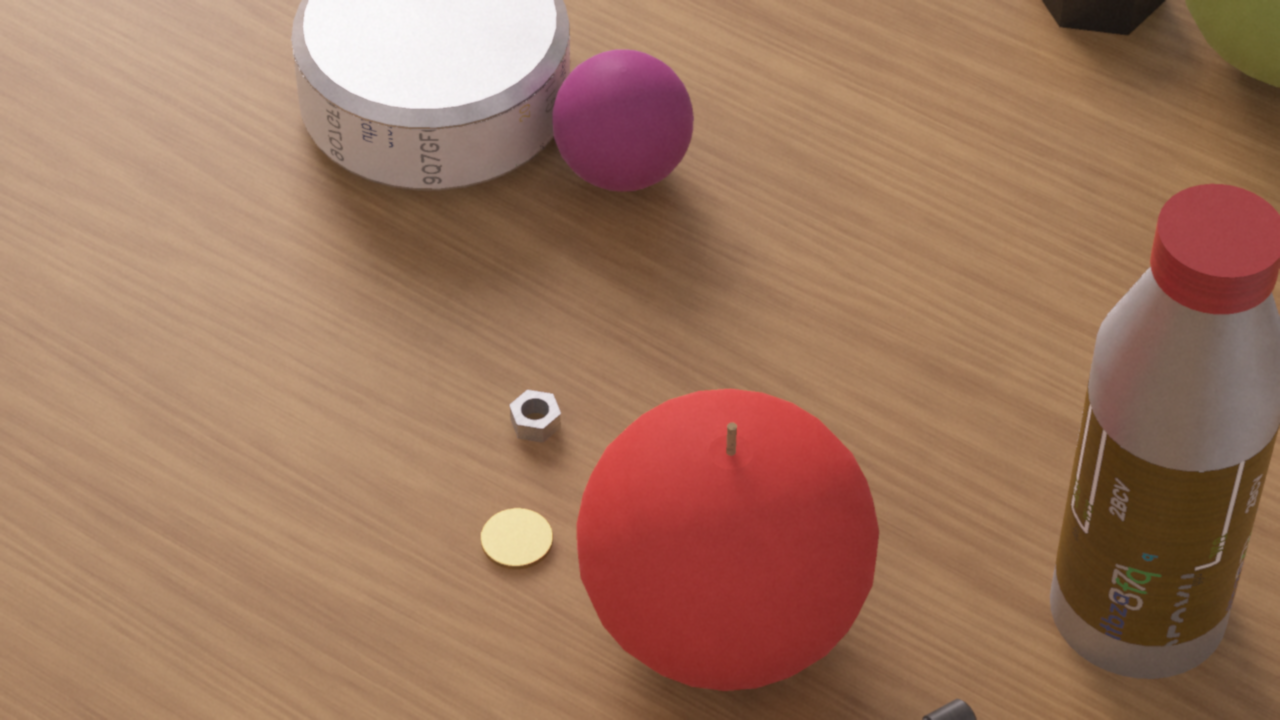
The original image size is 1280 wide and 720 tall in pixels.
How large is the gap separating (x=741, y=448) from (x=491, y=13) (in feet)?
0.711

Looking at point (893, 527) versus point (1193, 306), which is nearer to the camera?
point (1193, 306)

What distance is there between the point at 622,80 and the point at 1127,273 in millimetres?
161

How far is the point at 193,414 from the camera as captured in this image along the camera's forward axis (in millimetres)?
851

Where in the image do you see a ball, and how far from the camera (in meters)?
[623, 120], 0.877 meters

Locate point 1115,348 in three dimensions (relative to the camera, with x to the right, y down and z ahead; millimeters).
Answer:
(115, -3, 720)

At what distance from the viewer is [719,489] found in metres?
0.743

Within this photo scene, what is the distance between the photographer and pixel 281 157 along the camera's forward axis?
91.8 centimetres

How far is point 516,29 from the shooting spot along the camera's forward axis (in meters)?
0.905

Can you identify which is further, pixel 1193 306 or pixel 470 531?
pixel 470 531

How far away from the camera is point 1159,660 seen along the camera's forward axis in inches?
30.95

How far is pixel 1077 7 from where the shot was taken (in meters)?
0.949

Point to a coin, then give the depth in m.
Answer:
(516, 538), 0.820 m

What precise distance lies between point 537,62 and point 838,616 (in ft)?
0.735

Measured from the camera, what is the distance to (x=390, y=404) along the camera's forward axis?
854 millimetres

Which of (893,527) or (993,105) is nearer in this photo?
(893,527)

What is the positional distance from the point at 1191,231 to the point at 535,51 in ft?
0.877

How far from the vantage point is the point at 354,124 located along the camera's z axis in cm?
89.0

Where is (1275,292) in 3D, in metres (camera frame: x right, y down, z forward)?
(0.189, -0.020, 0.883)
